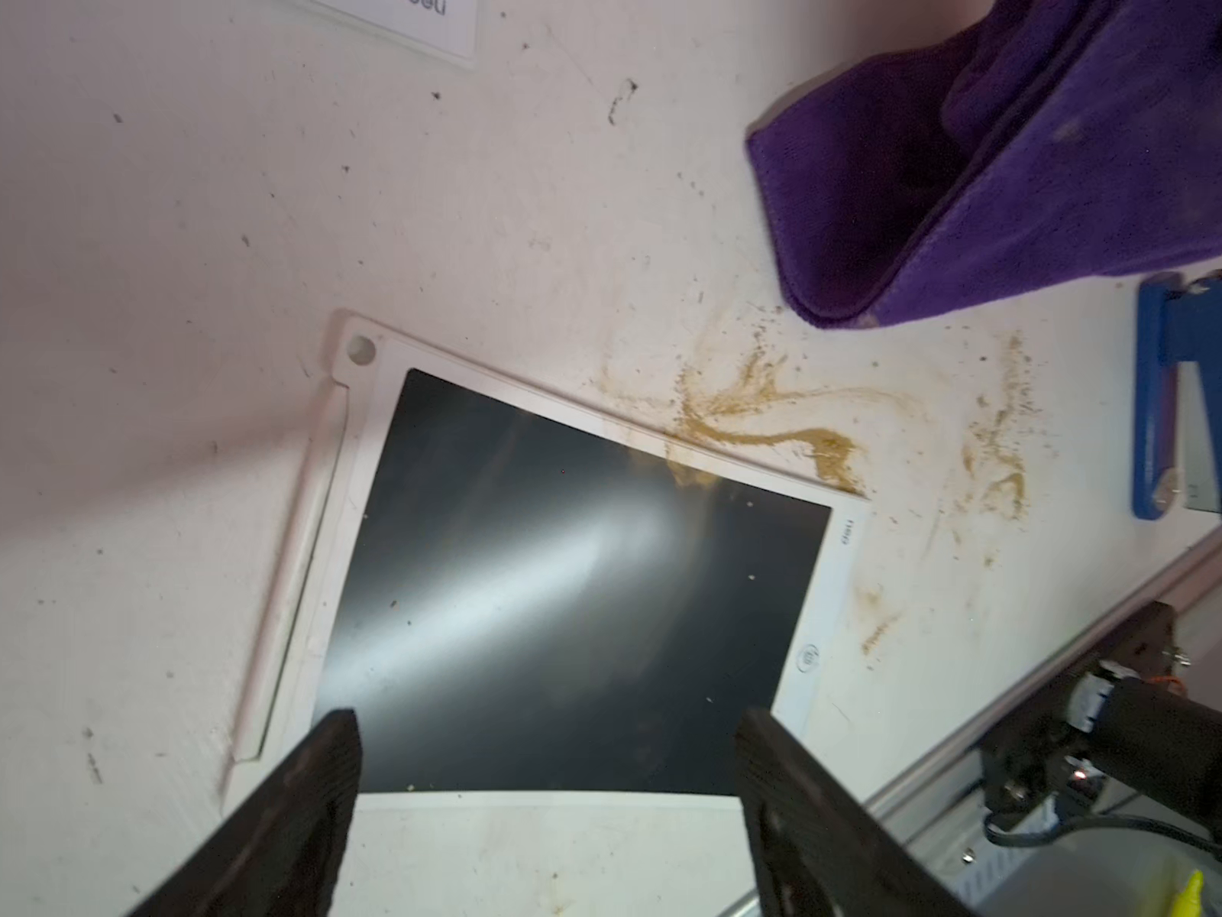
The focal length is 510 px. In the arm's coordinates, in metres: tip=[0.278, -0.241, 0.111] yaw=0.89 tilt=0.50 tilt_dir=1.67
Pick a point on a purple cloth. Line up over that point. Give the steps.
Purple cloth: at (1056, 147)
Spot straight below the gripper: (442, 569)
Gap right in the image ≈ 0.203 m
Gap up in the image ≈ 0.137 m
Image right, in the arm's axes = (cos(yaw), sin(yaw)) = (cos(0.89), sin(0.89)) = (0.629, 0.777)
Image up, in the arm's axes = (-sin(yaw), cos(yaw)) = (-0.777, 0.629)
Move = gap right × image right + gap up × image up = 0.203 × (0.629, 0.777) + 0.137 × (-0.777, 0.629) = (0.021, 0.244) m
Goal = tip + move = (0.278, -0.241) + (0.021, 0.244) = (0.299, 0.003) m
Length of the move = √(0.021² + 0.244²) = 0.245 m
Already lined up (within 0.02 m)? 0.245 ≥ 0.02, so no
